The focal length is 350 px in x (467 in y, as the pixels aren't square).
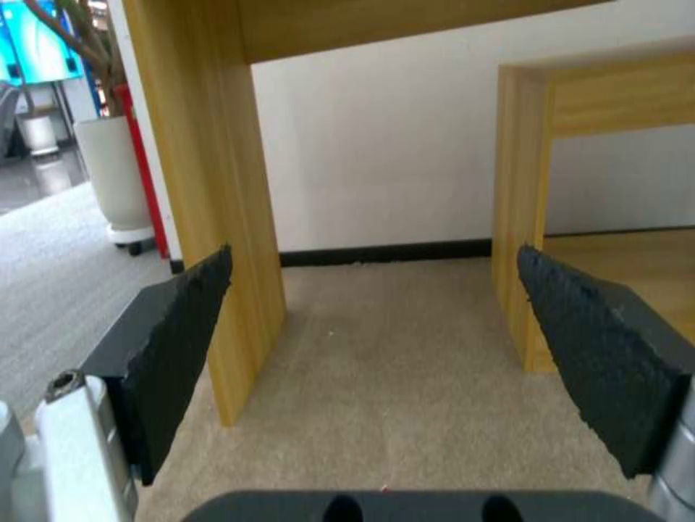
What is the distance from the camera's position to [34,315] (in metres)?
1.350

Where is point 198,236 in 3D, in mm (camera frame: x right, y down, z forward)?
(-276, -23, 657)

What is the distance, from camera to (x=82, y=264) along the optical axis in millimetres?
1724

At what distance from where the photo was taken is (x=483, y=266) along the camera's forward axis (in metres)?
1.176

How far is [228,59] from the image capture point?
78.5 cm

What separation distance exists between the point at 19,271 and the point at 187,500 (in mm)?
1776

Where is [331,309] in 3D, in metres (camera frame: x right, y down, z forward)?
(-0.050, 0.129, 1.082)

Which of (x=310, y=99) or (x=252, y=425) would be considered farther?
(x=310, y=99)

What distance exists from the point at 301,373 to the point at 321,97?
2.212ft

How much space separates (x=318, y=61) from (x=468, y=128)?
502mm

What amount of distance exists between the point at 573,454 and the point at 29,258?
2.498 metres

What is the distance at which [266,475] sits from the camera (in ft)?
2.153

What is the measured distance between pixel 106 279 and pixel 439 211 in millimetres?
1423

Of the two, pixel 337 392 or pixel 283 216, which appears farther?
pixel 283 216

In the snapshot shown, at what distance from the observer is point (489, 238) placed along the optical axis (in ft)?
3.949

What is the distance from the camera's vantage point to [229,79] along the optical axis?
2.602 ft

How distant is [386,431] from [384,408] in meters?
0.049

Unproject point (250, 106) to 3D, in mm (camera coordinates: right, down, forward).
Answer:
(-243, -277, 892)

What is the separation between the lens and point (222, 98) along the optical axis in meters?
0.757

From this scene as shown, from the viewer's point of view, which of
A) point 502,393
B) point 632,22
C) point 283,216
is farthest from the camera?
point 283,216

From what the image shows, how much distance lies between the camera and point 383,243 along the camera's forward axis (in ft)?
4.176

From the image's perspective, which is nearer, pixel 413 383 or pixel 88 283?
pixel 413 383

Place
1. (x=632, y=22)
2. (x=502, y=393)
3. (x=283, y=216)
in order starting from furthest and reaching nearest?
(x=283, y=216)
(x=632, y=22)
(x=502, y=393)
